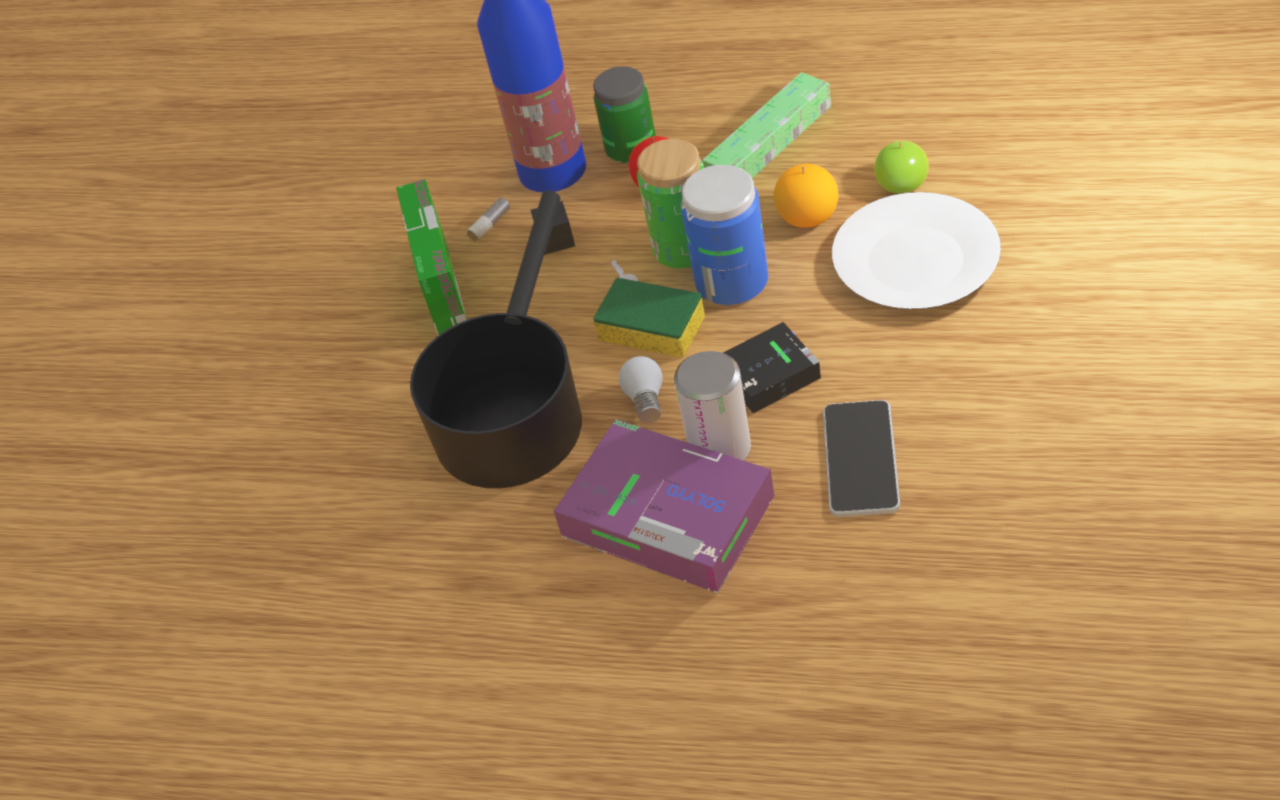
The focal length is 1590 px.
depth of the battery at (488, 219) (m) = 2.0
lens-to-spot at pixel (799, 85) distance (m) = 2.0
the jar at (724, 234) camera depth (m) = 1.7
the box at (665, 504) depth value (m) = 1.6
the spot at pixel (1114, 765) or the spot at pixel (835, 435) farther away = spot at pixel (835, 435)
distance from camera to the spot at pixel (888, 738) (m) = 1.4
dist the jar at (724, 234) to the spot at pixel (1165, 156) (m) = 0.6
